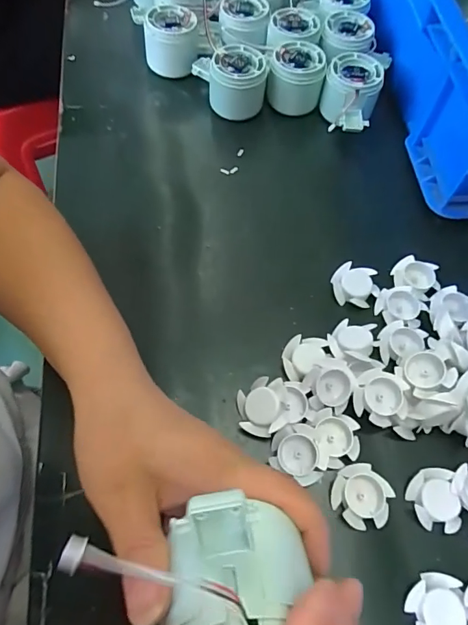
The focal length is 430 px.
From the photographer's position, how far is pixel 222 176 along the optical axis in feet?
1.447

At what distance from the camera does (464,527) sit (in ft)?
0.984

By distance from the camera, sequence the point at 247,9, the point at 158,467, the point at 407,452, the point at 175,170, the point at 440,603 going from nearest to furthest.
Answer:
the point at 158,467 → the point at 440,603 → the point at 407,452 → the point at 175,170 → the point at 247,9

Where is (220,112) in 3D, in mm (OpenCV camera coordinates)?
(-15, -219, 475)

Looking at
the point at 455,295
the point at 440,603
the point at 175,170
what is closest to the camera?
the point at 440,603

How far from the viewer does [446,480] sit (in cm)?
30.6

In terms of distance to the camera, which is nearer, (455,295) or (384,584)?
(384,584)

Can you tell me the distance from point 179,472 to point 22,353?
339 mm

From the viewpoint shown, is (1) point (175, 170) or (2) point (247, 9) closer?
(1) point (175, 170)

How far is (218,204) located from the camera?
0.428 metres

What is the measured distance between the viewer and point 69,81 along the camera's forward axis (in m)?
0.490

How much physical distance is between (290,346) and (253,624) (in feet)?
0.746

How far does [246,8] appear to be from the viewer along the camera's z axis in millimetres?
494

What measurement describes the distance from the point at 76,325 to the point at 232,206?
227mm

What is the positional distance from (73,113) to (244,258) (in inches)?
9.89

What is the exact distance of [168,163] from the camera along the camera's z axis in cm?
44.2

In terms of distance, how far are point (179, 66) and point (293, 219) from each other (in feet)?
0.737

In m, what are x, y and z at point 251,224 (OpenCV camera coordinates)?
(0.017, -0.084, 0.418)

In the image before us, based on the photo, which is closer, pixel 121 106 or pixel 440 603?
pixel 440 603

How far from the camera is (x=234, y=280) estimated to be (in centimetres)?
39.2

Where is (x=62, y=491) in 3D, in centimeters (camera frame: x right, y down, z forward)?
(-11.8, 12.2, 29.8)

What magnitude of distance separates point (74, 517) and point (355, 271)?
29.2cm

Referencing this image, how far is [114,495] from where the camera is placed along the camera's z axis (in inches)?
7.13
